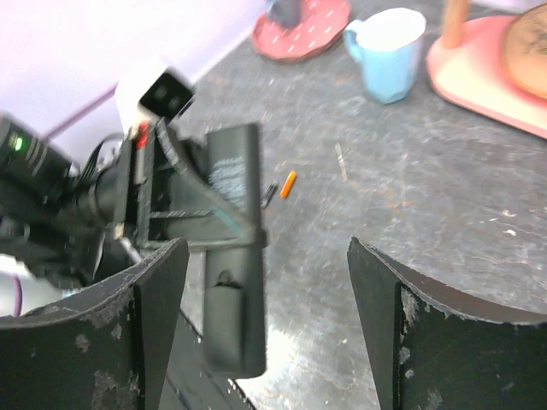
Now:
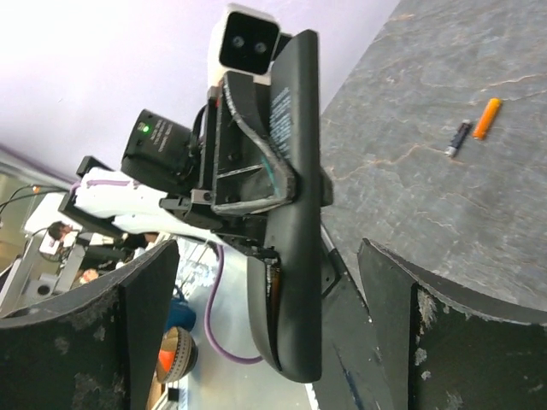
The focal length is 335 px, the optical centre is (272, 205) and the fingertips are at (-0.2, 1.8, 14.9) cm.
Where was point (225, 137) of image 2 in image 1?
[154, 180]
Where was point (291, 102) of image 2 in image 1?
[244, 170]
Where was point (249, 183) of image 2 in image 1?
[185, 225]
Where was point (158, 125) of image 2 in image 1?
[32, 145]
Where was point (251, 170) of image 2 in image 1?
[200, 215]
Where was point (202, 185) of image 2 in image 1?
[124, 220]
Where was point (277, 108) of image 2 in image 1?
[225, 170]
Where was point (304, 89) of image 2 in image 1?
[252, 163]
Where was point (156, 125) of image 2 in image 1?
[31, 146]
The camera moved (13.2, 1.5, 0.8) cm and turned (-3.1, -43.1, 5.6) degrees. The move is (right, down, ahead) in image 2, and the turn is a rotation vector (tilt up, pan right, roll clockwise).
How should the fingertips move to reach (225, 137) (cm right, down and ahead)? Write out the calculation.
Match in image 1: (154, 180)
Lens distortion: small
Without the rotation = (154, 180) rotated by (3.1, 43.1, -5.6) degrees = (416, 159)
Disparity in x = 416 - 225 = 191 px
Pixels from centre = 416 - 272 = 144 px
Depth = (focal length * move right - pixels from centre * move ahead) / disparity = (335 * 13.2 - 144 * 0.8) / 191 = (4422 - 115.2) / 191 = 4306.8 / 191 = 22.5 cm
Right of the camera = (x - centre x) * depth / focal length = (225 - 272) * 22.5 / 335 = -3.2 cm
Down from the camera = (y - centre y) * depth / focal length = (137 - 205) * 22.5 / 335 = -4.6 cm
From the fingertips = (right, down, depth) - fingertips = (-3.2, -4.6, 22.5) - (-0.2, 1.8, 14.9) = (-3.0, -6.4, 7.6) cm
If I closed now, would that point be between the fingertips? no
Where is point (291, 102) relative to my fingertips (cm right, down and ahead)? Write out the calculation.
Match in image 1: (244, 170)
Lens distortion: small
Without the rotation = (244, 170) rotated by (3.1, 43.1, -5.6) degrees = (531, 127)
Disparity in x = 531 - 291 = 240 px
Pixels from centre = 531 - 272 = 259 px
Depth = (focal length * move right - pixels from centre * move ahead) / disparity = (335 * 13.2 - 259 * 0.8) / 240 = (4422 - 207.2) / 240 = 4214.8 / 240 = 17.6 cm
Right of the camera = (x - centre x) * depth / focal length = (291 - 272) * 17.6 / 335 = 1.0 cm
Down from the camera = (y - centre y) * depth / focal length = (102 - 205) * 17.6 / 335 = -5.4 cm
From the fingertips = (right, down, depth) - fingertips = (1.0, -5.4, 17.6) - (-0.2, 1.8, 14.9) = (1.2, -7.2, 2.7) cm
If I closed now, would that point be between the fingertips? no
